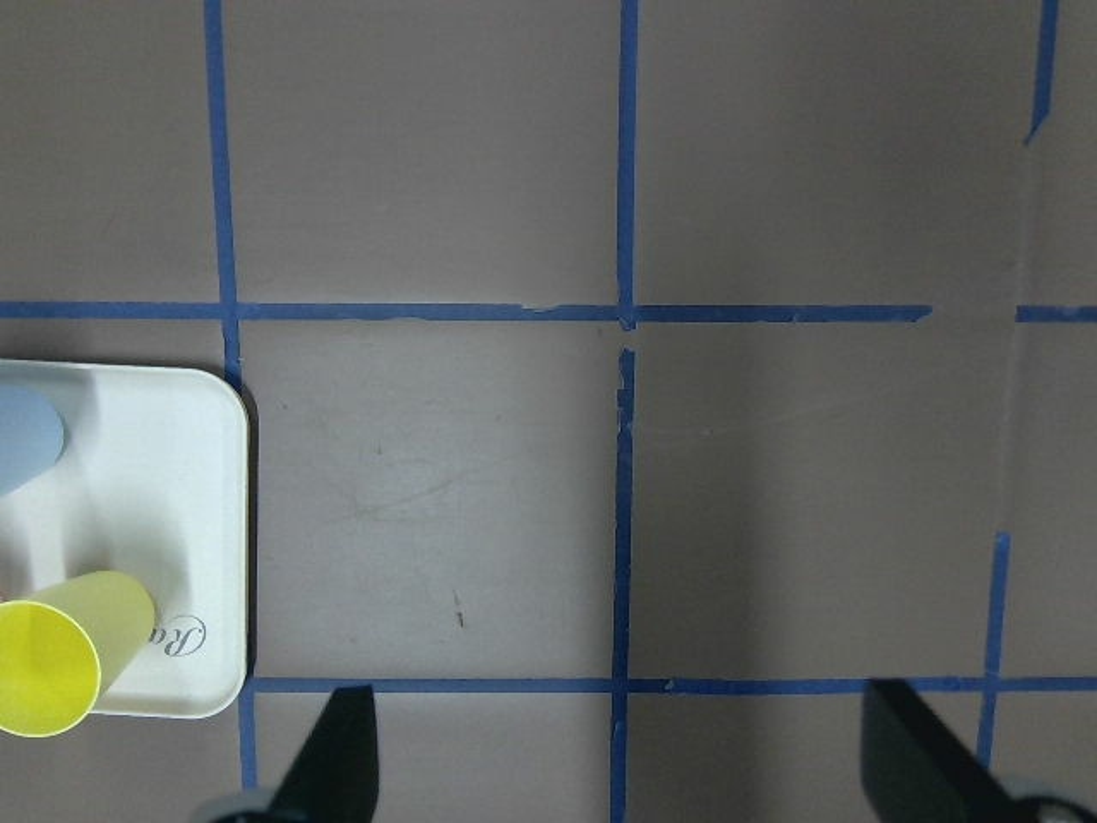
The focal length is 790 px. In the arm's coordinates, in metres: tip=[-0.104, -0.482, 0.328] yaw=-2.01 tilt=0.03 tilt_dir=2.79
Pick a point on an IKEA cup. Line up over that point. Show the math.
IKEA cup: pixel (59, 659)
Where the gripper would land: (572, 436)
Gap right in the image ≈ -0.308 m
Gap up in the image ≈ -0.125 m
Image right, in the arm's axes = (cos(yaw), sin(yaw)) = (cos(-2.01), sin(-2.01)) = (-0.425, -0.905)
Image up, in the arm's axes = (-sin(yaw), cos(yaw)) = (0.905, -0.425)
Move = gap right × image right + gap up × image up = -0.308 × (-0.425, -0.905) + (-0.125) × (0.905, -0.425) = (0.018, 0.332) m
Goal = tip + move = (-0.104, -0.482) + (0.018, 0.332) = (-0.086, -0.150) m
Length of the move = √(0.018² + 0.332²) = 0.332 m
Lined up already (within 0.02 m)? 0.332 ≥ 0.02, so no
